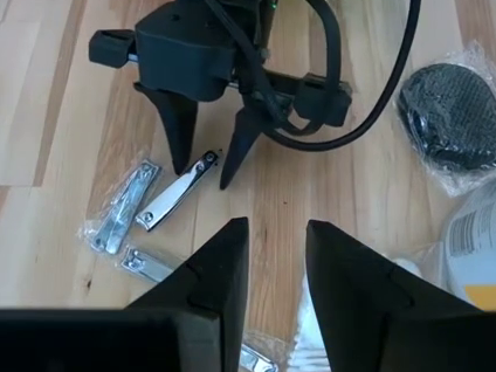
Query: Does the barcode label lie on the left-hand or right-hand side of the gripper?
Result: Right.
